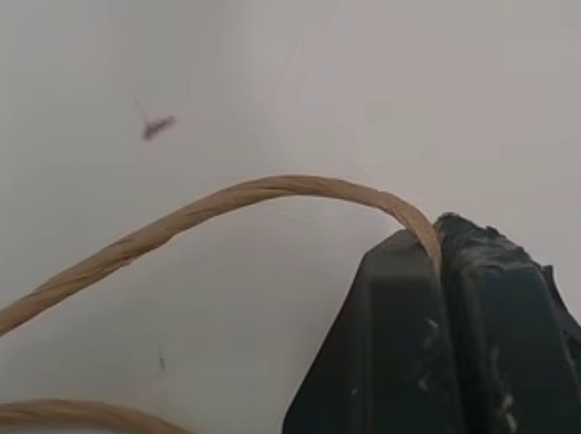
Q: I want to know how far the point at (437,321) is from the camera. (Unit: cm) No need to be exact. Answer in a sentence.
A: The point at (437,321) lies at roughly 7 cm from the camera.
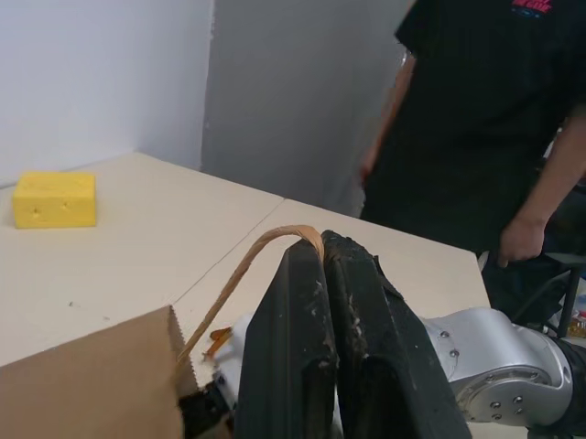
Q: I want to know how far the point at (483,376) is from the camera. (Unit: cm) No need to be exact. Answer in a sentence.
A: The point at (483,376) lies at roughly 20 cm from the camera.
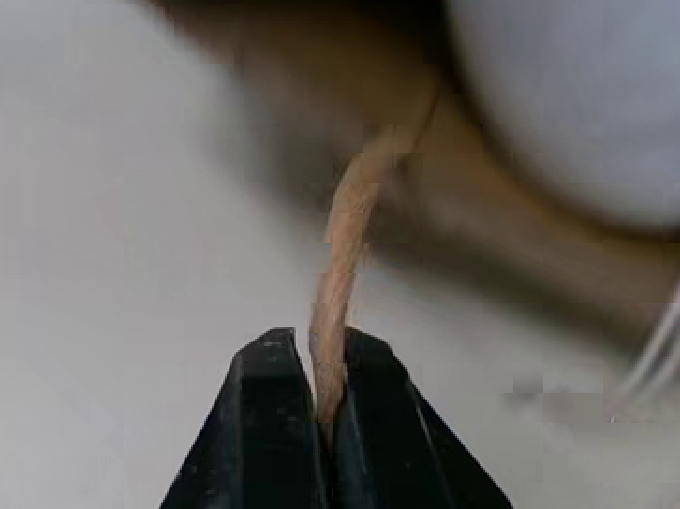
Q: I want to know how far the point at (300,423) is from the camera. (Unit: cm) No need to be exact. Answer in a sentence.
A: The point at (300,423) lies at roughly 7 cm from the camera.
